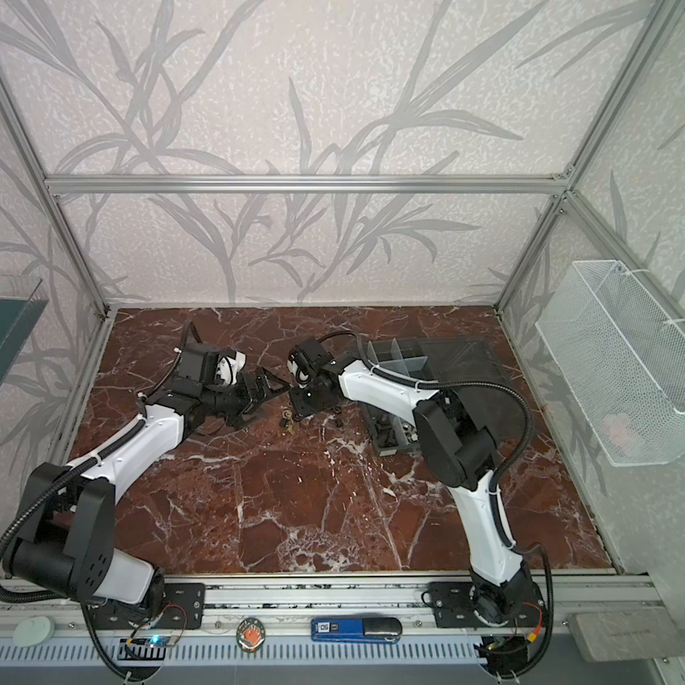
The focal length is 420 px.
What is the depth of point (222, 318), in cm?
122.2
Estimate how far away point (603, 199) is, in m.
0.898
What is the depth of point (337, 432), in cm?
98.5
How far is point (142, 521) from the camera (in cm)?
85.6
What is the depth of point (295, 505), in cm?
87.4
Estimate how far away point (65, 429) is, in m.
1.029
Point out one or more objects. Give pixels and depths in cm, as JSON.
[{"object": "grey compartment organizer box", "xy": [402, 356], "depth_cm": 105.5}, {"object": "grey rectangular pad", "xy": [627, 635], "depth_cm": 69.8}, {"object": "white wire mesh basket", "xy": [661, 396], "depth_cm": 61.8}, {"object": "pink object in basket", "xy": [617, 428], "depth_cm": 76.6}, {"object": "blue black usb device", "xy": [367, 629], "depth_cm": 68.8}, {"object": "small green circuit board", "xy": [151, 641], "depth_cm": 72.0}]
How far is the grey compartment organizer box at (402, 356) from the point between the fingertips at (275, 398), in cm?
38.3
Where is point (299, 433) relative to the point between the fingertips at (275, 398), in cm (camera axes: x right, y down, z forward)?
5.5, 10.0, 13.3
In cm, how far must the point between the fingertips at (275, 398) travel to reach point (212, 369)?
18.2
